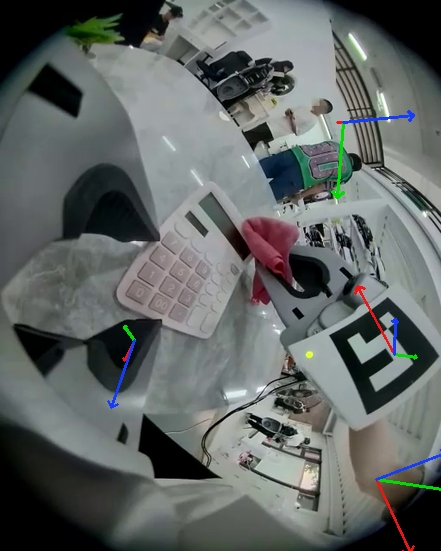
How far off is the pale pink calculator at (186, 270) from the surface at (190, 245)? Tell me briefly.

About 25 millimetres.

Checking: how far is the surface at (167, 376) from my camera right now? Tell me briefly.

About 117 millimetres.

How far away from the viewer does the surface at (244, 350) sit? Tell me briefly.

Approximately 240 millimetres.

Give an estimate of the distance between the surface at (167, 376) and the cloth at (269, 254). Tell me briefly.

approx 172 millimetres

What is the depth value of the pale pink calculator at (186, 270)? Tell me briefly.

122 millimetres, roughly.

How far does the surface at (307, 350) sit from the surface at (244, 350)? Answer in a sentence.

I get 203 millimetres.

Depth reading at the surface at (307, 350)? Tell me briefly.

Roughly 65 millimetres.

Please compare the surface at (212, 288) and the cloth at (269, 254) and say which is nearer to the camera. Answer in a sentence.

The nearer one is the cloth at (269, 254).

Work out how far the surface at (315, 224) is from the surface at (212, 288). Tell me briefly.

3023 millimetres

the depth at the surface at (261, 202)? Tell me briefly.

Approximately 345 millimetres.

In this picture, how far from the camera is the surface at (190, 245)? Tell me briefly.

123 millimetres or so.

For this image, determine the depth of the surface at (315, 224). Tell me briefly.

Looks like 2193 millimetres.

